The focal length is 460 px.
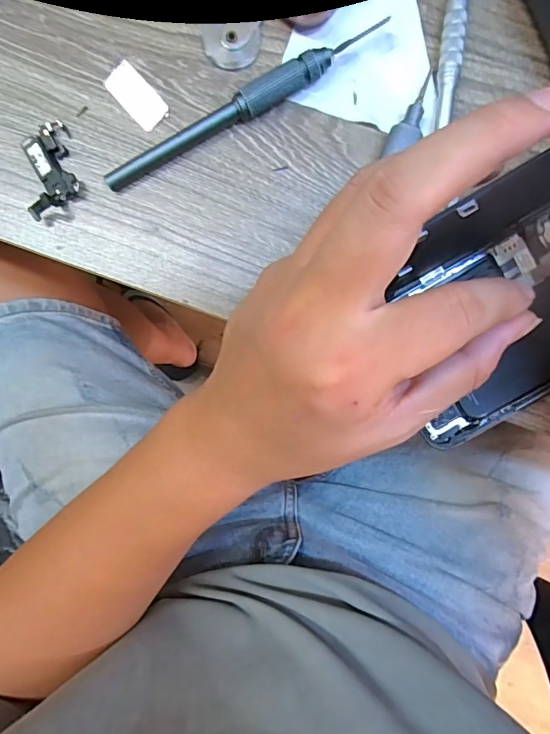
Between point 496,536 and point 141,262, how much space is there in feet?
1.17

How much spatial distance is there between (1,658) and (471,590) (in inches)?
13.34

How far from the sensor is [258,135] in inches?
8.84

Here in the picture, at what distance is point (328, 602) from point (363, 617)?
25 mm

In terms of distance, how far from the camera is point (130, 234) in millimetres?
227

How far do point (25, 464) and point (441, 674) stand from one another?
351mm

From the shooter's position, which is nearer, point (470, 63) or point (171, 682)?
point (470, 63)

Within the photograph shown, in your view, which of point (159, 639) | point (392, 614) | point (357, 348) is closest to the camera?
point (357, 348)

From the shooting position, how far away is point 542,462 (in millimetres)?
408

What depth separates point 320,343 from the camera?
5.90 inches

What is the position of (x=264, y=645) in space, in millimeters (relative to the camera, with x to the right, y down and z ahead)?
(-7, 178, 294)

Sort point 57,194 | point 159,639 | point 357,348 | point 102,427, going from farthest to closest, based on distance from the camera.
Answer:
point 102,427
point 159,639
point 57,194
point 357,348

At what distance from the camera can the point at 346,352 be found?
0.486ft

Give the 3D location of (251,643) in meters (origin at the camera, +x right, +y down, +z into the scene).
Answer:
(-0.015, 0.177, 0.295)

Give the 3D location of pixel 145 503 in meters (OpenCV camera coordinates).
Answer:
(-0.062, 0.066, 0.222)

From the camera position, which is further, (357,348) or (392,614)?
(392,614)

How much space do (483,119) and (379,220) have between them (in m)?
0.04

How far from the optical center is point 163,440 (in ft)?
0.74

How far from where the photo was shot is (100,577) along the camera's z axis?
235mm

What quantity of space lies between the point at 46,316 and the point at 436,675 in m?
0.41

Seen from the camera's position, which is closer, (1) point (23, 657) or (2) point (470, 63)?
(2) point (470, 63)

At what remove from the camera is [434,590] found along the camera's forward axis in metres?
0.39

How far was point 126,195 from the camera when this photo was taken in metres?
0.23
